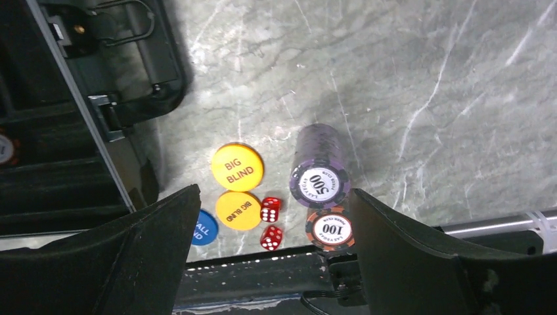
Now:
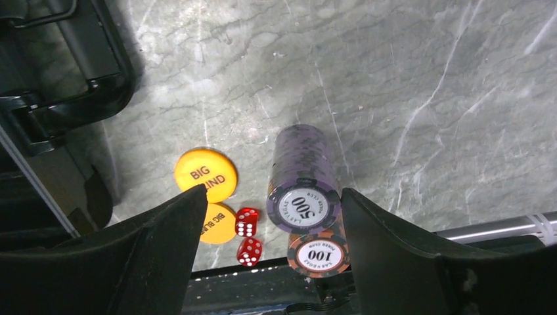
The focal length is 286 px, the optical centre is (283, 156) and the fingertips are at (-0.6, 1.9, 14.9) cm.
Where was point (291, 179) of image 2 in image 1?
[310, 160]
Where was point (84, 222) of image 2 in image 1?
[138, 200]
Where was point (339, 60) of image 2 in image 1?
[350, 70]
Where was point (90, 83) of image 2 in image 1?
[154, 87]
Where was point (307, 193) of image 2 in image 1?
[322, 172]
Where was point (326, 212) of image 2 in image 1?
[338, 189]
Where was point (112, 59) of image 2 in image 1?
[172, 68]
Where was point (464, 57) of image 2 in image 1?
[454, 67]
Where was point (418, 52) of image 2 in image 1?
[416, 63]
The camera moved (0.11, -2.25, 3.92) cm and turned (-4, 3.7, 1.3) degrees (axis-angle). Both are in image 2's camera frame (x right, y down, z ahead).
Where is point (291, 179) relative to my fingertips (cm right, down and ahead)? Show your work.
Match in image 1: (310, 160)
Lens distortion: small
Corrected for the turn = (310, 160) rotated by (4, -3.7, -1.3) degrees = (291, 140)
Disparity in y = 140 - 179 = -39 px
Pixels from centre = 140 - 156 = -16 px
Depth = (focal length × move down - pixels from centre × move ahead) / disparity = (286 × (-2.25) - (-16) × 3.92) / (-39) = (-643.5 - (-62.72)) / (-39) = -580.78 / (-39) = 14.9 cm
Right of the camera = (x - centre x) × depth / focal length = (291 - 283) × 14.9 / 286 = 0.4 cm
Down from the camera = (y - centre y) × depth / focal length = (179 - 156) × 14.9 / 286 = 1.2 cm
From the fingertips = (right, down, depth) - fingertips = (0.4, 1.2, 14.9) - (-0.6, 1.9, 14.9) = (1.0, -0.7, 0.0) cm
If I closed now, would that point be between the fingertips? yes
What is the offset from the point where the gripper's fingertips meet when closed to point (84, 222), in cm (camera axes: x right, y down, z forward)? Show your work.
Match in image 1: (138, 200)
Lens distortion: small
Corrected for the turn = (138, 200) rotated by (4, -3.7, -1.3) degrees = (116, 185)
Disparity in y = 185 - 222 = -37 px
Pixels from centre = 185 - 156 = 29 px
Depth = (focal length × move down - pixels from centre × move ahead) / disparity = (286 × (-2.25) - 29 × 3.92) / (-37) = (-643.5 - 113.68) / (-37) = -757.18 / (-37) = 20.5 cm
Right of the camera ≈ -14.5 cm
Down from the camera ≈ 4.8 cm
From the fingertips = (right, down, depth) - fingertips = (-14.5, 4.8, 20.5) - (-0.6, 1.9, 14.9) = (-13.9, 2.9, 5.6) cm
If I closed now, would that point be between the fingertips? no
